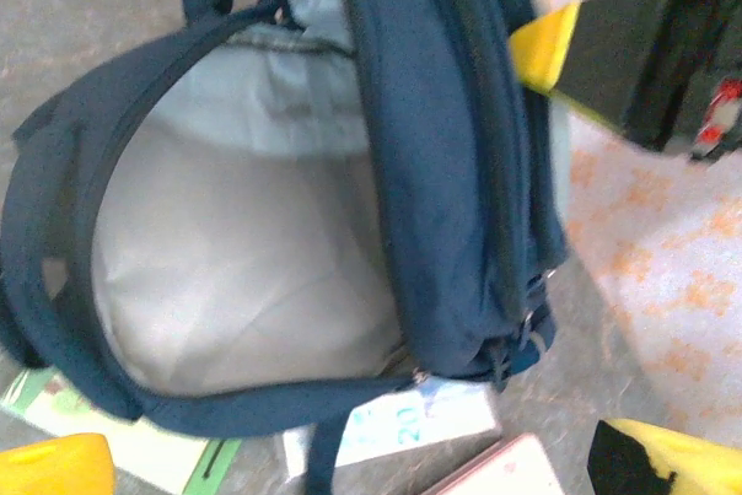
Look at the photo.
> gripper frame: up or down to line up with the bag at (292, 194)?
down
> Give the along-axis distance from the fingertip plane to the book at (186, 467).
around 16.2 cm
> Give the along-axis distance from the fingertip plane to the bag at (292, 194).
around 24.6 cm
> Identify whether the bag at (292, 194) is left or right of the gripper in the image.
left
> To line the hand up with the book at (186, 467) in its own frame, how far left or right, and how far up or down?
left: 10.9 cm / down: 19.1 cm
